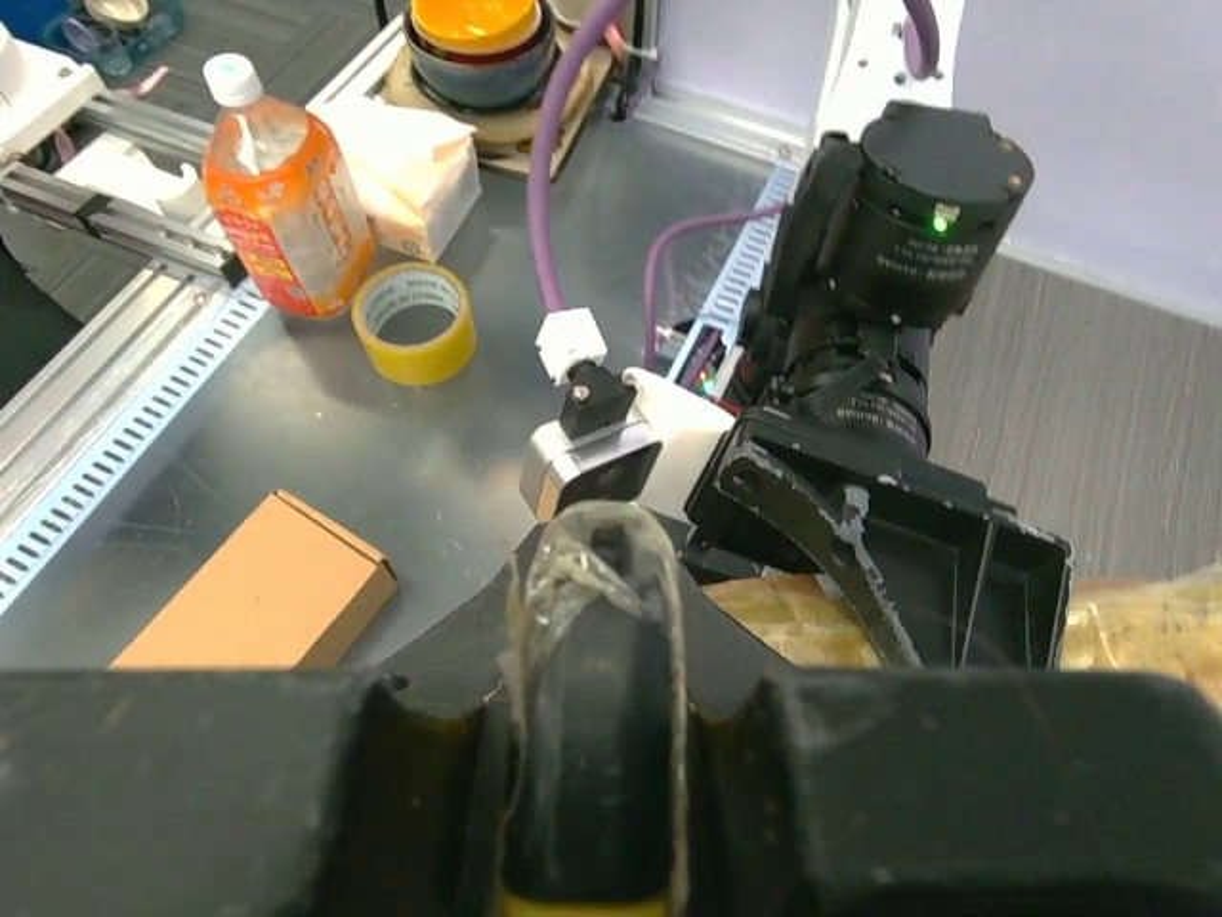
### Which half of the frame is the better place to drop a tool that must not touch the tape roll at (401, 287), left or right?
right

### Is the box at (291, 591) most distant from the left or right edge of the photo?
right

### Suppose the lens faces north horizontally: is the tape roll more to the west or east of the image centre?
west

